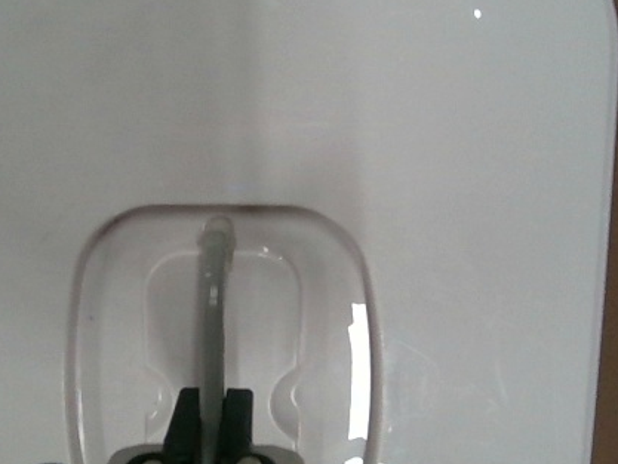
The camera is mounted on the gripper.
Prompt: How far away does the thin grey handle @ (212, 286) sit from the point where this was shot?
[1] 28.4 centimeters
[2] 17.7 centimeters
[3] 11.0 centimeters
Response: [2]

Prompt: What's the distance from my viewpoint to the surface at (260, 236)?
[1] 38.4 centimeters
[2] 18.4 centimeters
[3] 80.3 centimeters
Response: [2]

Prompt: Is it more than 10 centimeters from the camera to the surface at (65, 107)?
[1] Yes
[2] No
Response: [1]

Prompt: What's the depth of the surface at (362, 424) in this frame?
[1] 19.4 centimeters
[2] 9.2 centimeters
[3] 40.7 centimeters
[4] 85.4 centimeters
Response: [1]

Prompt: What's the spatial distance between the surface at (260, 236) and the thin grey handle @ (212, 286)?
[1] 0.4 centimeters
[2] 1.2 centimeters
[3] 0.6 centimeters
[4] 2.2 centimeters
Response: [4]

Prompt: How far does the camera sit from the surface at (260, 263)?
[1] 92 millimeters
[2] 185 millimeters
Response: [2]

